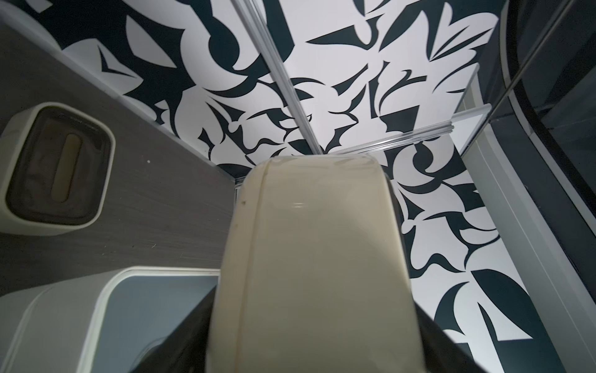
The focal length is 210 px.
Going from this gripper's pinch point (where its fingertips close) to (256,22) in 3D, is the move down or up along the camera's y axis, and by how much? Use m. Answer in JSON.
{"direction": "up", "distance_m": 0.353}

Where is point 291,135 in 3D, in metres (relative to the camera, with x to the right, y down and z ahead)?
(-0.047, -0.158, 0.791)

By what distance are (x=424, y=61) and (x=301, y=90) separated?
34.6cm

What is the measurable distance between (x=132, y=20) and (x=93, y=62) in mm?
154

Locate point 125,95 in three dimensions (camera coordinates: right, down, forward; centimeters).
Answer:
(-47.8, -21.1, 55.9)

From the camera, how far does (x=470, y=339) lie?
23.24 inches

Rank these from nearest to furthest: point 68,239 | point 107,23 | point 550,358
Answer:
1. point 68,239
2. point 107,23
3. point 550,358

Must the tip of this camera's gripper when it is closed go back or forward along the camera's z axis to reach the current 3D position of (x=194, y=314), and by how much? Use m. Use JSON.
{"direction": "back", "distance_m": 0.022}

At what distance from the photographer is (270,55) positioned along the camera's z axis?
1.592 feet

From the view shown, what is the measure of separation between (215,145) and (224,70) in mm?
321

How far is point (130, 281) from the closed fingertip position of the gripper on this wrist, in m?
0.126

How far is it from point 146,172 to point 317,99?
1.712 ft

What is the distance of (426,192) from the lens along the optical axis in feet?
2.542

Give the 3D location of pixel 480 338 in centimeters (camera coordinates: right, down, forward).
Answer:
(49.7, 41.8, 58.4)

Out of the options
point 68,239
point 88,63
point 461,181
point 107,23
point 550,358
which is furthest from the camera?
point 461,181

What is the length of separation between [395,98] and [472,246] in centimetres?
50.9

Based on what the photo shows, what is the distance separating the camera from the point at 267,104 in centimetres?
65.4

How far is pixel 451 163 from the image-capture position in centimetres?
78.6

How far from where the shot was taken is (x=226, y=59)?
0.514 meters

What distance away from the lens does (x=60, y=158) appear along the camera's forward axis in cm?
34.7

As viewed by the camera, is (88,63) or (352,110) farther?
(352,110)

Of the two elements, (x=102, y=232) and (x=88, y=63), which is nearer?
(x=102, y=232)

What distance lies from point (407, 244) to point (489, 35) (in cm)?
60.1

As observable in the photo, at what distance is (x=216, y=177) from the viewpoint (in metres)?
0.855

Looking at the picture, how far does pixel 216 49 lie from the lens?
0.489 metres

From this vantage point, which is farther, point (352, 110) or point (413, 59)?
point (352, 110)

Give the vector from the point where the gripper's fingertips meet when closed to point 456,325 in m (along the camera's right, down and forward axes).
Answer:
(0.448, 0.350, 0.515)
